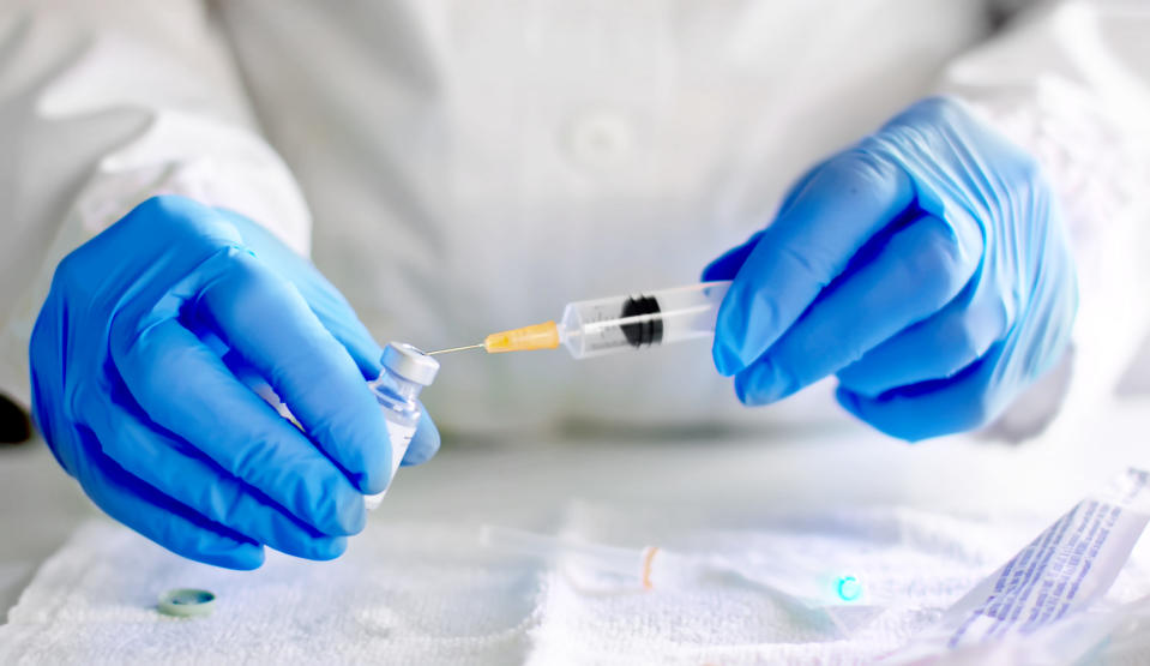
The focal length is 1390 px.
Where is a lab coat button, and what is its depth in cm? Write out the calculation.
Pixel: (600, 141)
Edge pixels: (567, 144), (631, 137)
Span in the image = sqrt((631 - 567)**2 + (144 - 137)**2) = 64 px
Physical span ~ 1.9 cm
Depth = focal length * physical span / span in the image = 1390 * 1.9 / 64 = 41.3 cm
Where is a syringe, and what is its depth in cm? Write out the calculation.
Pixel: (618, 324)
Edge pixels: (428, 353), (721, 303)
Span in the image = sqrt((721 - 428)**2 + (353 - 303)**2) = 297 px
Physical span ~ 7.3 cm
Depth = focal length * physical span / span in the image = 1390 * 7.3 / 297 = 34.2 cm
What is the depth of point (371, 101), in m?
0.420
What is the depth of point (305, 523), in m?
0.323
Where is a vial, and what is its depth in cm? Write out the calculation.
Pixel: (401, 399)
Edge pixels: (373, 509), (409, 345)
Span in the image = sqrt((409 - 373)**2 + (509 - 345)**2) = 168 px
Physical span ~ 3.8 cm
Depth = focal length * physical span / span in the image = 1390 * 3.8 / 168 = 31.4 cm
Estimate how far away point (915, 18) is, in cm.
43.8
